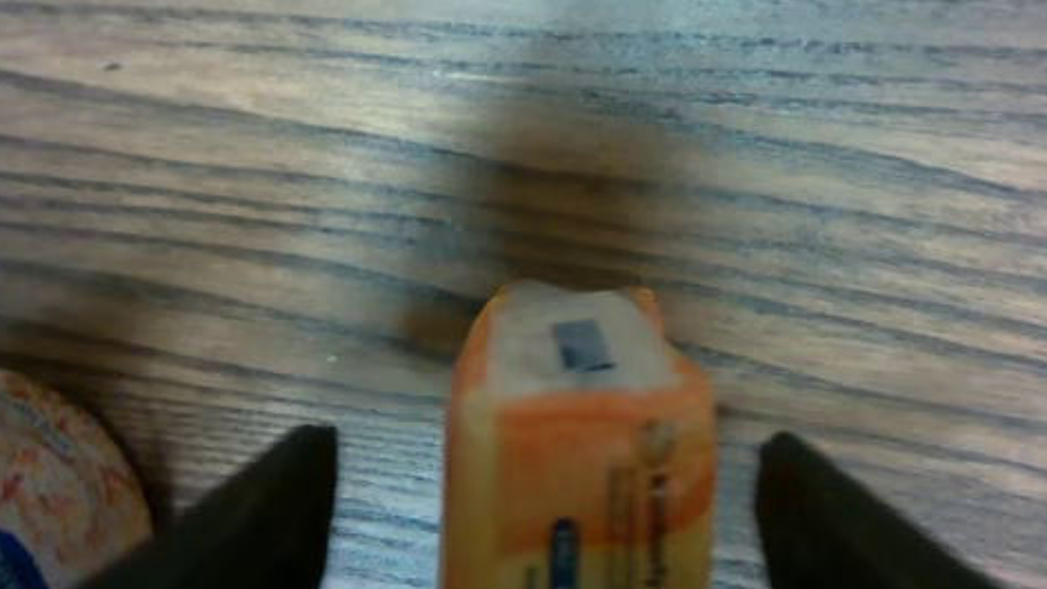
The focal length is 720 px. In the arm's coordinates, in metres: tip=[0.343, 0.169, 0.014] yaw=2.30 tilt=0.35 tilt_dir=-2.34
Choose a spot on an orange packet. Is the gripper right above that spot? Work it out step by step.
Orange packet: pixel (581, 445)
Where the gripper would land: (550, 465)
Error right in the image ≈ 0.003 m
Error up in the image ≈ 0.014 m
Image right, in the arm's axes = (cos(yaw), sin(yaw)) = (cos(2.30), sin(2.30)) = (-0.666, 0.746)
Image up, in the arm's axes = (-sin(yaw), cos(yaw)) = (-0.746, -0.666)
Move = error right × image right + error up × image up = 0.003 × (-0.666, 0.746) + 0.014 × (-0.746, -0.666) = (-0.012, -0.007) m
Target = tip + move = (0.343, 0.169) + (-0.012, -0.007) = (0.331, 0.162) m
Length of the move = √((-0.012)² + (-0.007)²) = 0.014 m
Lined up (within 0.02 m)? 0.014 < 0.02, so yes
